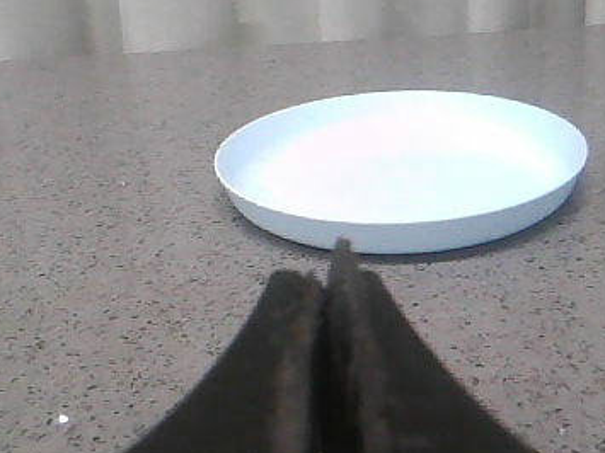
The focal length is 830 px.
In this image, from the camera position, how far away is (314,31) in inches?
29.07

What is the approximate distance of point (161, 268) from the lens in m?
0.363

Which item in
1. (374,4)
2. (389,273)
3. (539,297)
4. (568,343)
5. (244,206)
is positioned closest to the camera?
(568,343)

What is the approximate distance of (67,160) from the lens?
1.629ft

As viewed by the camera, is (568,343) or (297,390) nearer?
(297,390)

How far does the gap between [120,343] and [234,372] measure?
9.03 inches

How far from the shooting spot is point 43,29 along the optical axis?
0.750 meters

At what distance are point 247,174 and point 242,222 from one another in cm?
4.3

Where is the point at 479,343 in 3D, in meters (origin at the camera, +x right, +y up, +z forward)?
(0.061, -0.040, 0.292)

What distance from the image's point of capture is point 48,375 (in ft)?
0.975

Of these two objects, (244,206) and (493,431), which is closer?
(493,431)

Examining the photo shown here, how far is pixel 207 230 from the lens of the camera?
1.289 ft

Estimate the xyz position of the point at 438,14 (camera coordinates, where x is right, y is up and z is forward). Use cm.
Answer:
(12.3, 19.0, 73.4)

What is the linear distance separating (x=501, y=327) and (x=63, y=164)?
295 mm

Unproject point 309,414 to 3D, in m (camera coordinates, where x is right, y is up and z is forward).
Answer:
(0.001, -0.018, 0.082)

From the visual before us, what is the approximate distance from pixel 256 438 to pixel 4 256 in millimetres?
335

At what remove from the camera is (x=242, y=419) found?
8.0 centimetres

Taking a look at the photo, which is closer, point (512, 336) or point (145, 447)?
point (145, 447)

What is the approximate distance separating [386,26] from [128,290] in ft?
1.518

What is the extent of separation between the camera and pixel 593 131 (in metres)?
0.476

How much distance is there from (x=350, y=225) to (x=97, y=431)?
128mm

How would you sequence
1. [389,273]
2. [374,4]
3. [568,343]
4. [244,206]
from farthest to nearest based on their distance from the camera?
[374,4] > [244,206] > [389,273] > [568,343]

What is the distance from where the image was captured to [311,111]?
0.488 meters
